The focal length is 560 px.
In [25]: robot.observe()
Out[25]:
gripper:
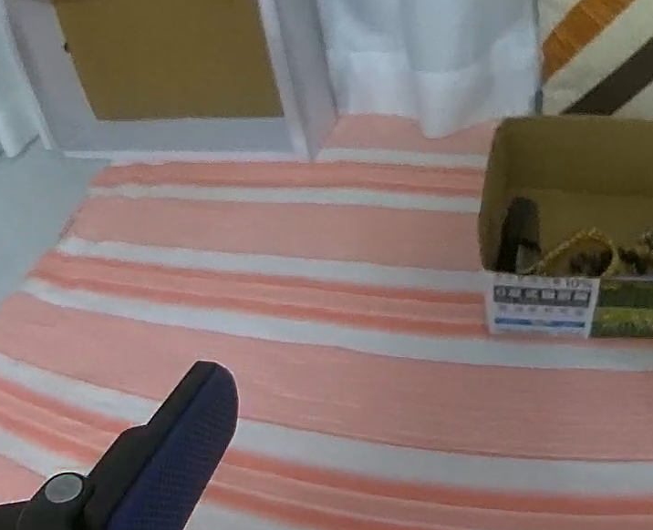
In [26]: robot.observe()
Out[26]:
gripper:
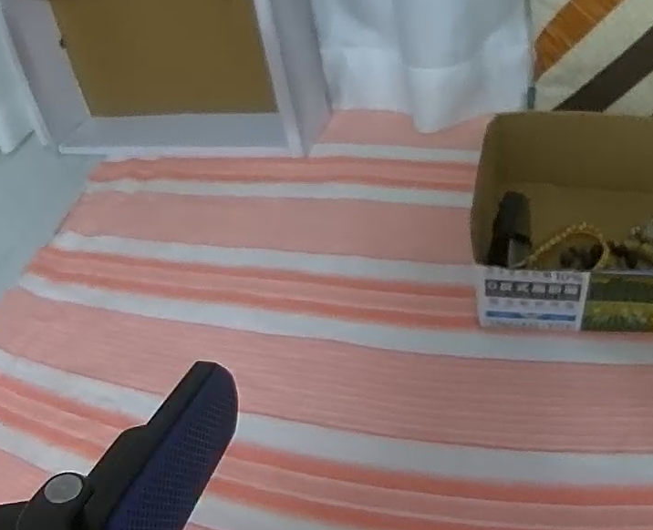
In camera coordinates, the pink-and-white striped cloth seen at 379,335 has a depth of 48.9 cm.
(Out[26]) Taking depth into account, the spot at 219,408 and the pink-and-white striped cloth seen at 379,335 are 38.7 cm apart.
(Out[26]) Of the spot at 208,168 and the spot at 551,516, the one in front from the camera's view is the spot at 551,516.
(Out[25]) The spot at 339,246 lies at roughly 58.1 cm from the camera.
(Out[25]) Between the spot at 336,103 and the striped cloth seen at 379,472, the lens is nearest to the striped cloth seen at 379,472.
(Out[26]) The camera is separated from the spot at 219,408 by 10.9 cm.
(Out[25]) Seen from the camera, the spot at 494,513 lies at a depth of 35.5 cm.
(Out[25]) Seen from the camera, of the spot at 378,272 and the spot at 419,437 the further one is the spot at 378,272.
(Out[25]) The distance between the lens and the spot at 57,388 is 51.9 cm.
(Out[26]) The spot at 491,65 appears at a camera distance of 64.2 cm.
